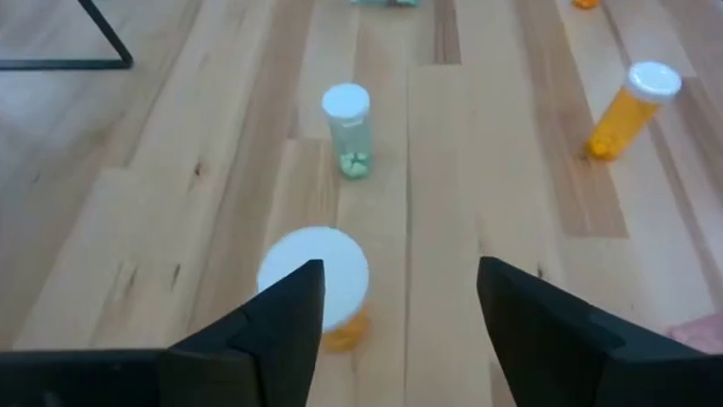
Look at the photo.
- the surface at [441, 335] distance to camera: 20.3 centimeters
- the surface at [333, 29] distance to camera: 34.3 centimeters
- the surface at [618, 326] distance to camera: 6.4 centimeters
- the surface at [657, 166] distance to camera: 25.0 centimeters
